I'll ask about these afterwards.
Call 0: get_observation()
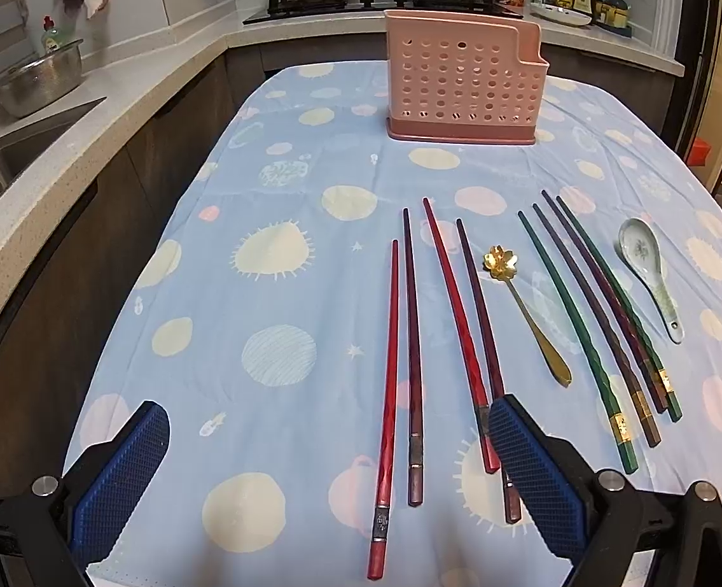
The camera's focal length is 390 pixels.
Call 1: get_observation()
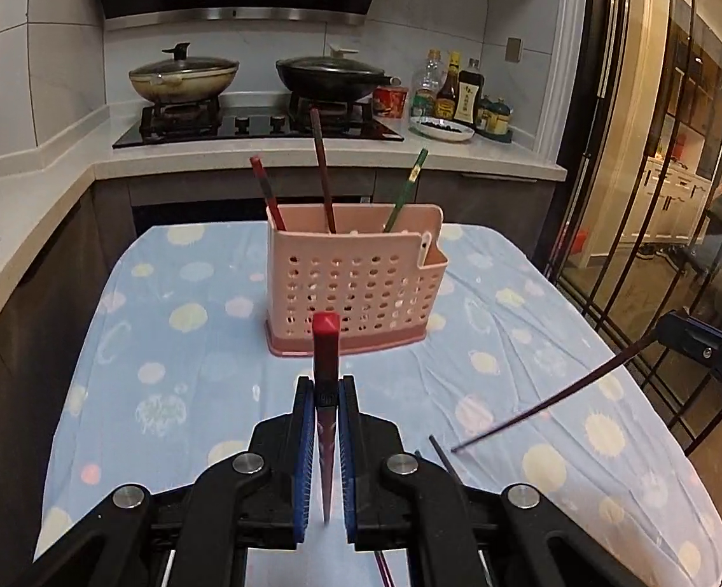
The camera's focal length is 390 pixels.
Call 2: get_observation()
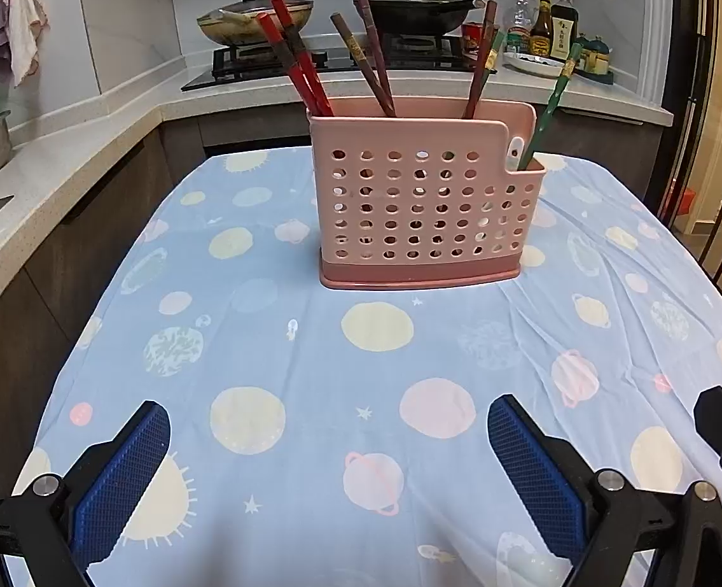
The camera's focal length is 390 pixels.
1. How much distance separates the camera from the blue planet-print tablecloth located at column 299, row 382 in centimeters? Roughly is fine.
26
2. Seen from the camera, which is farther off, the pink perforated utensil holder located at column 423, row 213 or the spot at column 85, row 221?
spot at column 85, row 221
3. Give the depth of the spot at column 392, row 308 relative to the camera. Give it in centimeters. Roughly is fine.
31
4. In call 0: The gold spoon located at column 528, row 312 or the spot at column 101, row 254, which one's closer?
gold spoon located at column 528, row 312
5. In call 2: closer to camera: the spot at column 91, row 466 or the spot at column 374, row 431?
spot at column 91, row 466
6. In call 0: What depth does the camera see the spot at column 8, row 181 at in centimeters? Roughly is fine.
55
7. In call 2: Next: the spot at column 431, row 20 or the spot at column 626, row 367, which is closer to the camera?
spot at column 626, row 367
